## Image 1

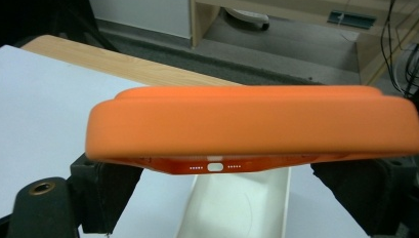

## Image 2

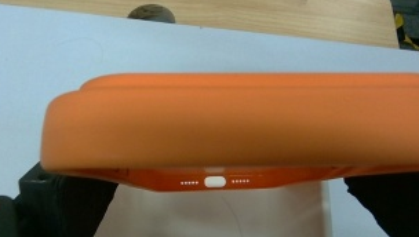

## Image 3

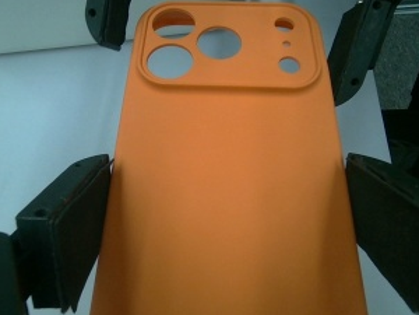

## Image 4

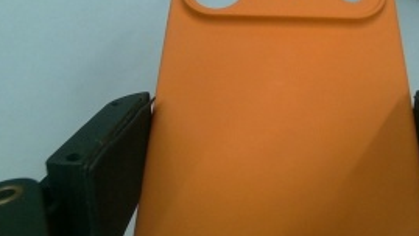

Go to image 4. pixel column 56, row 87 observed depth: 0.2 m.
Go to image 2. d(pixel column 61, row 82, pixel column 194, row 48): 0.1 m.
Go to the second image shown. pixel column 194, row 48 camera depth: 0.3 m.
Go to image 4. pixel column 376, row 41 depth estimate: 0.1 m.
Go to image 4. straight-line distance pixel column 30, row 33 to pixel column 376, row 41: 0.2 m.
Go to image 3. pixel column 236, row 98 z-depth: 0.1 m.
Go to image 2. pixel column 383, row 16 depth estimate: 0.3 m.
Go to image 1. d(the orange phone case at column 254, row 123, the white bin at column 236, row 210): 0.3 m.
